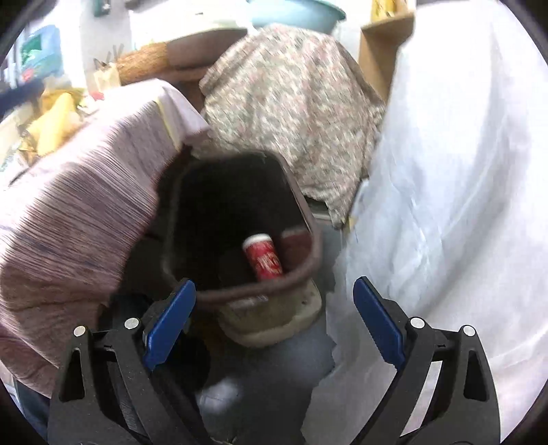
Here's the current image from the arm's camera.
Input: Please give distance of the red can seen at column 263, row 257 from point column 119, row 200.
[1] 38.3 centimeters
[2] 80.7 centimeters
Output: [1]
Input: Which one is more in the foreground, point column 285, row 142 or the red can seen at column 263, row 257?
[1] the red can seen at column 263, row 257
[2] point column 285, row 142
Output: [1]
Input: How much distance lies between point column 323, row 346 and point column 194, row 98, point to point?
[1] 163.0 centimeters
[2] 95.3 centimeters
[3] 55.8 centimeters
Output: [2]
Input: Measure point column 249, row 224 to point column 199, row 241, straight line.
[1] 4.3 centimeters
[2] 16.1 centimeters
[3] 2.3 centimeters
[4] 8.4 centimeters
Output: [2]
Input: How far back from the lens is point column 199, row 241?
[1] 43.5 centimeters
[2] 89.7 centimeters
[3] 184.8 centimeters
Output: [1]
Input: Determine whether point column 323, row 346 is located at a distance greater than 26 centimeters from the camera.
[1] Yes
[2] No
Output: [1]
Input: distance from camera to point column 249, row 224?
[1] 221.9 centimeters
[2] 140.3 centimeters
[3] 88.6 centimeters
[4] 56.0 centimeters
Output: [4]
